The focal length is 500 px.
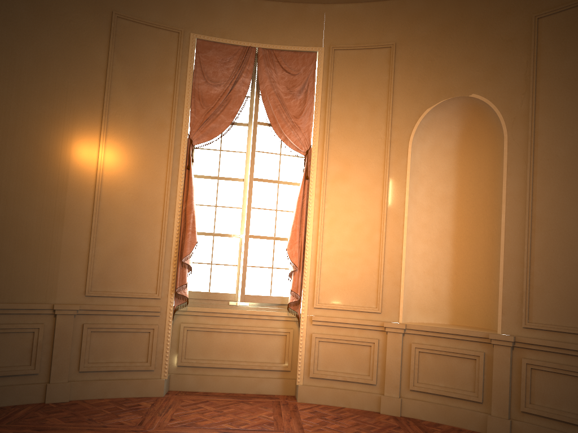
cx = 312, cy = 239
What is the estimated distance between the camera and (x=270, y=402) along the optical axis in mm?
5027

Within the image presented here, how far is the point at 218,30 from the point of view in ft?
17.6

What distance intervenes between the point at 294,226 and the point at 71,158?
223 cm

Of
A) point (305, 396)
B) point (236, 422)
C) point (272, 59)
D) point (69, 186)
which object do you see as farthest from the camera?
point (272, 59)

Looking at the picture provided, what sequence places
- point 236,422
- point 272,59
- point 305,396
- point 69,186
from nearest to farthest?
point 236,422 < point 69,186 < point 305,396 < point 272,59

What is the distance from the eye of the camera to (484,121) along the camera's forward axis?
504 cm

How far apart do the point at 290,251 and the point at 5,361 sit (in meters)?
2.75

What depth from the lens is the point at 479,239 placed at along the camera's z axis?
16.7ft

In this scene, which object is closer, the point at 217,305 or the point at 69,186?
the point at 69,186

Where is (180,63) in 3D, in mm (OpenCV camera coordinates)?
(-1371, -1835, 5207)

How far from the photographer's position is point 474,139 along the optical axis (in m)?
5.20

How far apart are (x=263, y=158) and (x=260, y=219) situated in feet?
2.19

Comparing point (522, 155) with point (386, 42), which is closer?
point (522, 155)

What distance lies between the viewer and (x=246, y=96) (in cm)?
539

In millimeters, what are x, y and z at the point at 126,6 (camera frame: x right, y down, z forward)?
(-1863, -2345, 5031)

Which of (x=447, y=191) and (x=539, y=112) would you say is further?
(x=447, y=191)

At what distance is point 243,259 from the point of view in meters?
5.33

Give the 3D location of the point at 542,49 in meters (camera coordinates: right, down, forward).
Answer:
(2.06, -1.70, 4.47)

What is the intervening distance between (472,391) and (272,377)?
207 cm

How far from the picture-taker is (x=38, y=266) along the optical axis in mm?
4541

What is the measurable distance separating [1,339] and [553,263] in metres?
4.78

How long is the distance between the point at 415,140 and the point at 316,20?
5.67 feet

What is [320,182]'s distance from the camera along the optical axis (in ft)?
17.4
